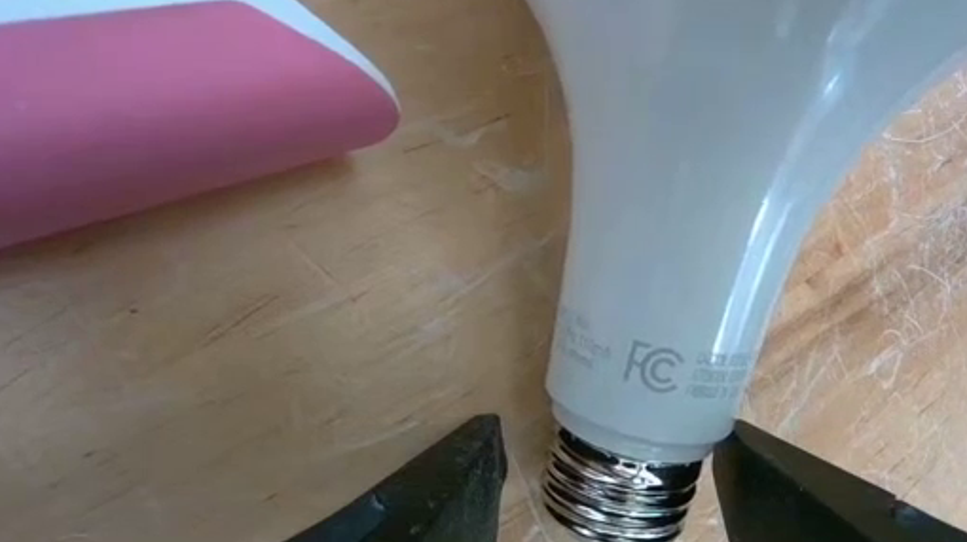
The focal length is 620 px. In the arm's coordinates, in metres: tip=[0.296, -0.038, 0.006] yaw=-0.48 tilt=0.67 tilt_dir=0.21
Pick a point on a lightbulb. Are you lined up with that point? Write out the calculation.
Lightbulb: pixel (736, 86)
Going straight down, the gripper lands at: (589, 444)
Gap right in the image ≈ -0.003 m
Gap up in the image ≈ 0.049 m
Image right, in the arm's axes = (cos(yaw), sin(yaw)) = (cos(-0.48), sin(-0.48)) = (0.887, -0.462)
Image up, in the arm's axes = (-sin(yaw), cos(yaw)) = (0.462, 0.887)
Move = gap right × image right + gap up × image up = -0.003 × (0.887, -0.462) + 0.049 × (0.462, 0.887) = (0.020, 0.045) m
New position = tip + move = (0.296, -0.038) + (0.020, 0.045) = (0.316, 0.007) m
Length of the move = √(0.020² + 0.045²) = 0.049 m
Lined up (within 0.02 m)? 0.049 ≥ 0.02, so no
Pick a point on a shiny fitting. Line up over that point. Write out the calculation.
Shiny fitting: pixel (617, 499)
Going straight down, the gripper lands at: (589, 444)
Gap right in the image ≈ -0.003 m
Gap up in the image ≈ -0.007 m
Image right, in the arm's axes = (cos(yaw), sin(yaw)) = (cos(-0.48), sin(-0.48)) = (0.887, -0.462)
Image up, in the arm's axes = (-sin(yaw), cos(yaw)) = (0.462, 0.887)
Move = gap right × image right + gap up × image up = -0.003 × (0.887, -0.462) + (-0.007) × (0.462, 0.887) = (-0.006, -0.005) m
New position = tip + move = (0.296, -0.038) + (-0.006, -0.005) = (0.290, -0.043) m
Length of the move = √((-0.006)² + (-0.005)²) = 0.008 m
Lined up before the move (within 0.02 m)? 0.008 < 0.02, so yes
